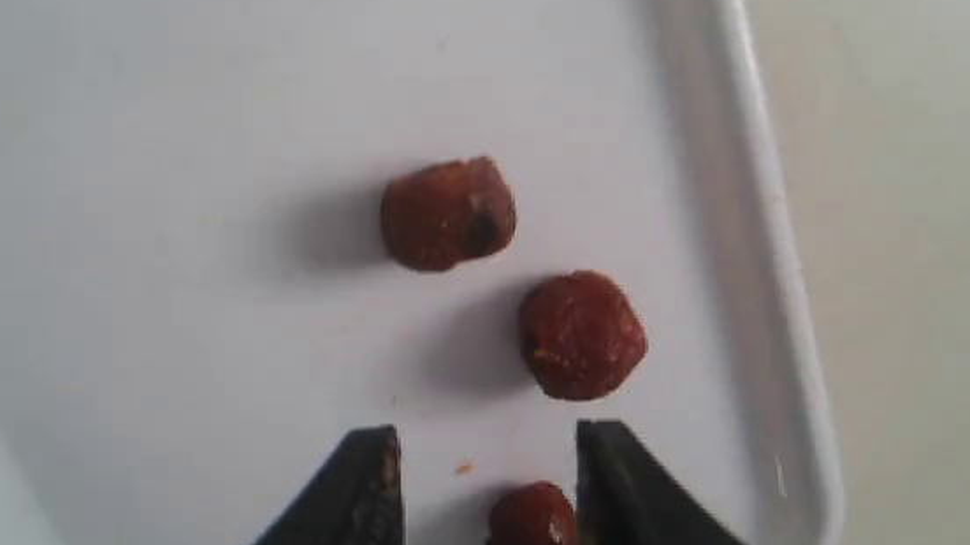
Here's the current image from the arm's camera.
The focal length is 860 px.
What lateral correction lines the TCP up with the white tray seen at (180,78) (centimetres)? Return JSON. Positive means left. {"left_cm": 5.8}
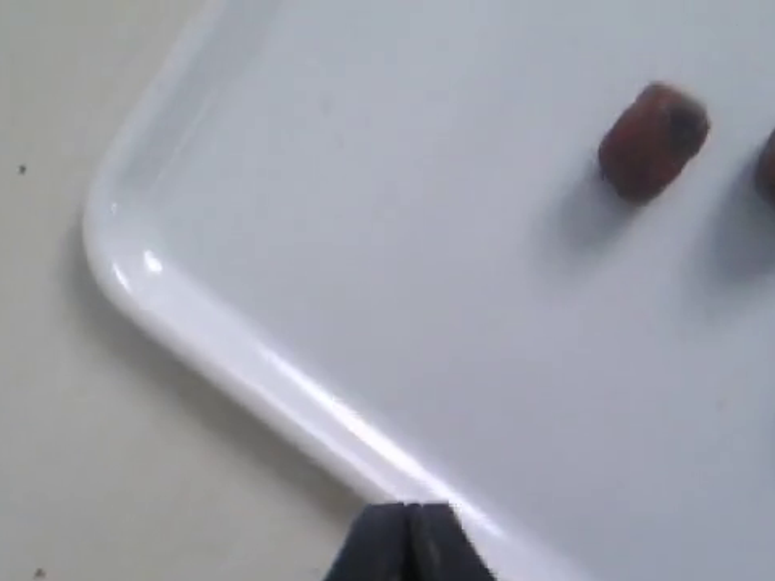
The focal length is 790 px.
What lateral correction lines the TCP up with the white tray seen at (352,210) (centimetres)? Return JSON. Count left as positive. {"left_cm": 1.4}
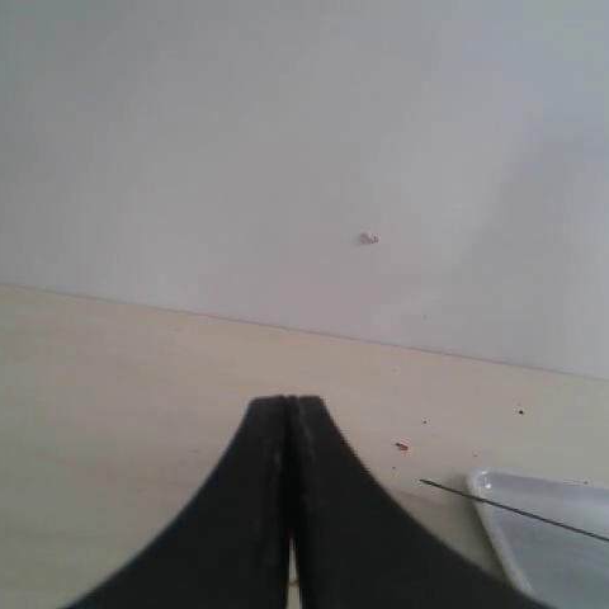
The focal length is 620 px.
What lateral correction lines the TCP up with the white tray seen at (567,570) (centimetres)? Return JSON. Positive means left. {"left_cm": -19.8}
